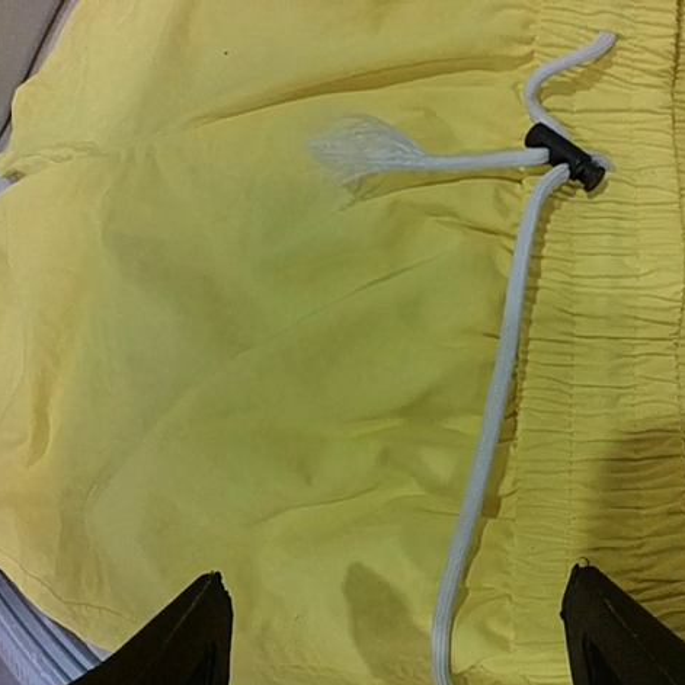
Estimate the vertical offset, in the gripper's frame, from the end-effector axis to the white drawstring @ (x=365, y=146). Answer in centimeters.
8.2 cm up
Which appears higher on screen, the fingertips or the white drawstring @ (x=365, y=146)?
the white drawstring @ (x=365, y=146)
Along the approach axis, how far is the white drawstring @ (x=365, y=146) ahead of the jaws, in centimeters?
approximately 11.6 cm
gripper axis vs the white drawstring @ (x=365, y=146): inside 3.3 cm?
no
